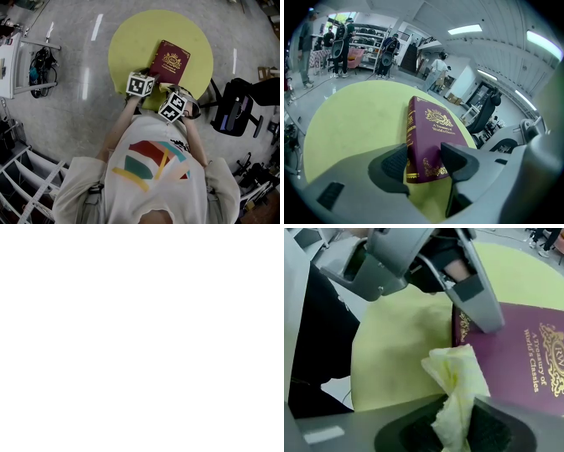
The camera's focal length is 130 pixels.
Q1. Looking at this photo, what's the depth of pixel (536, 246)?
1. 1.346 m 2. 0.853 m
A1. 1

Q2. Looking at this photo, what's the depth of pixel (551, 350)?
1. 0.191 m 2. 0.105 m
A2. 2

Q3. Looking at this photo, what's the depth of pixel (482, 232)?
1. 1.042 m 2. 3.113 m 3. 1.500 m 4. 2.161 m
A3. 3

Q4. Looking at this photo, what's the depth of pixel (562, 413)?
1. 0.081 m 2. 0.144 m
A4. 1

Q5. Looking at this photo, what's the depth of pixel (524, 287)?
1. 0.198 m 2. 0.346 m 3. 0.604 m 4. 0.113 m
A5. 1

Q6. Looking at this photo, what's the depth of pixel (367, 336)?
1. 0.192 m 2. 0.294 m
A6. 1

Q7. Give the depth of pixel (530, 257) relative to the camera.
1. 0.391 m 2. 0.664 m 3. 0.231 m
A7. 3

